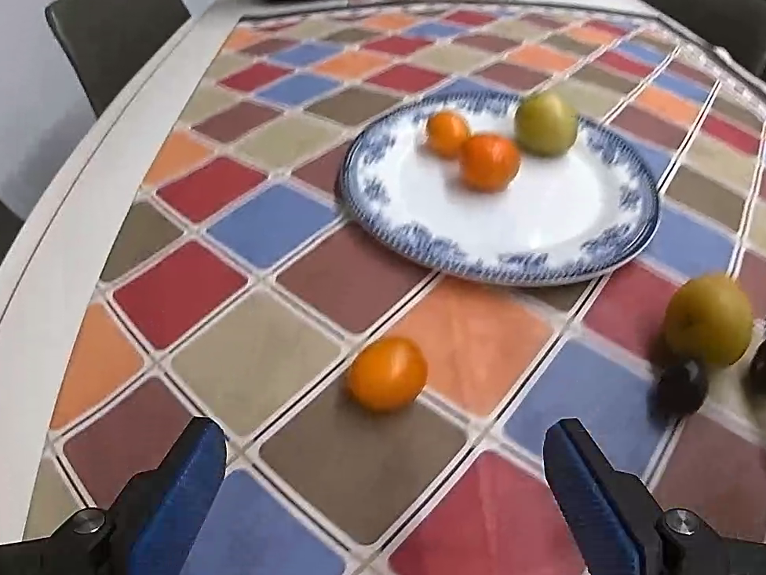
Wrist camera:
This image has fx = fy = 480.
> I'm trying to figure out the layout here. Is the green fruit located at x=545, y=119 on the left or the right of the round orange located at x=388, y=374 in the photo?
right
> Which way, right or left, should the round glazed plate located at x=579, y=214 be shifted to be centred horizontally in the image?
left
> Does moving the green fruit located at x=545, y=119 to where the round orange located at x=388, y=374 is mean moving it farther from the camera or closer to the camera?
closer
